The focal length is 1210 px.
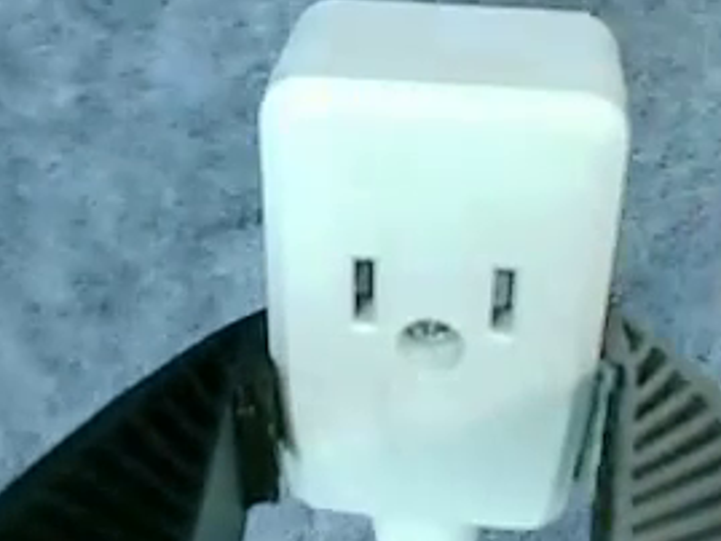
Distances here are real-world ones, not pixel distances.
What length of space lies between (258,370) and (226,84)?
41mm

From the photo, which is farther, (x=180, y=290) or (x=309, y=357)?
(x=180, y=290)

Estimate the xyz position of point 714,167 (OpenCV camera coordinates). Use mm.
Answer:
(55, -16, 188)

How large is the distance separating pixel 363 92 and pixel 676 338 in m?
0.12

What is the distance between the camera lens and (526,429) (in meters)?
0.12

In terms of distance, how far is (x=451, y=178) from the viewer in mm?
107

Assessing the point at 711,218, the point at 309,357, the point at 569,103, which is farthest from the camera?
the point at 711,218

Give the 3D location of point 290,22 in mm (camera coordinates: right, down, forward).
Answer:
(-9, -30, 146)

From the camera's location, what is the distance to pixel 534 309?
0.11m

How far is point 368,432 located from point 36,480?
3.8cm

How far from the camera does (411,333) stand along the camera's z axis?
0.12 meters

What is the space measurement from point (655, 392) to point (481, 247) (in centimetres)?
2.2

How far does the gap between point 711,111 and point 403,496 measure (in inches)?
3.24

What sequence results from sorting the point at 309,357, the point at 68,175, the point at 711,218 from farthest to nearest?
the point at 711,218 → the point at 68,175 → the point at 309,357

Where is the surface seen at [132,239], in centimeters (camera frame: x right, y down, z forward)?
(-2.9, -0.4, 15.3)

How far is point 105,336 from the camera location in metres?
0.16

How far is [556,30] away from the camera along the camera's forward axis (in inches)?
4.30

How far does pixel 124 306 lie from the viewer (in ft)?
0.52

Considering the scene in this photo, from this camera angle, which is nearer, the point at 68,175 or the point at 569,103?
the point at 569,103

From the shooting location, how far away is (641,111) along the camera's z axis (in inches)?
6.93

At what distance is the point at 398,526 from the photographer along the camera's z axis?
141 millimetres

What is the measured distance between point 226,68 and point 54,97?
2.1 centimetres

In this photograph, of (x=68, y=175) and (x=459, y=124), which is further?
(x=68, y=175)
